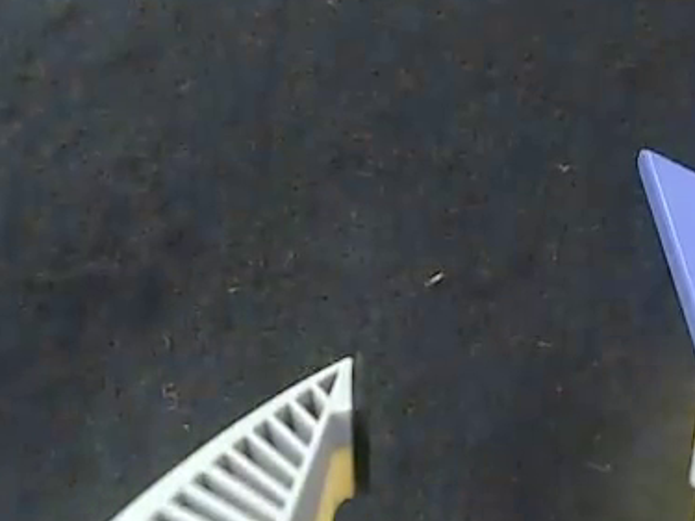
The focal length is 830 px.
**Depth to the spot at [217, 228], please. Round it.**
8 in.

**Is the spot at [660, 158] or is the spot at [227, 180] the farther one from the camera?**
The spot at [227, 180].

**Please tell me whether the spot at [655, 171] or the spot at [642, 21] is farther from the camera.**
The spot at [642, 21].

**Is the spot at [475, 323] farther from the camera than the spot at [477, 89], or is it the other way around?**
The spot at [477, 89].

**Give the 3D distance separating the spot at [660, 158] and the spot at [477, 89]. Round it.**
2 in.

